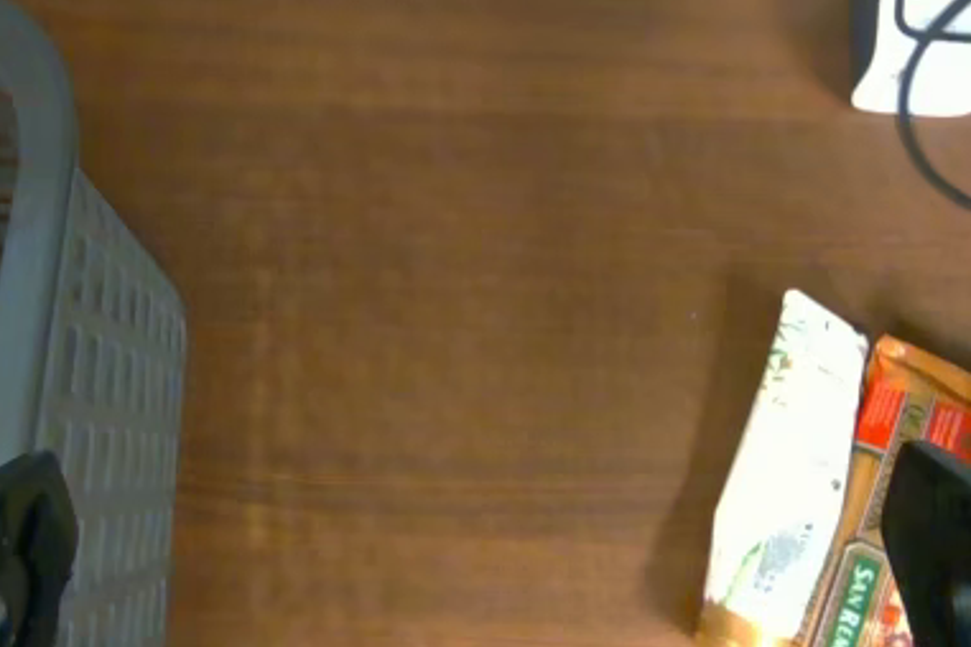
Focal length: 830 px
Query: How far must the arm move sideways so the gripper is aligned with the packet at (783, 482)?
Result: 0.171m to the right
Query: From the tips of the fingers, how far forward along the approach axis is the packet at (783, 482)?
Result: 0.283m
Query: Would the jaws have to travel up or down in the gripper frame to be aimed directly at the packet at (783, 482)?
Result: down
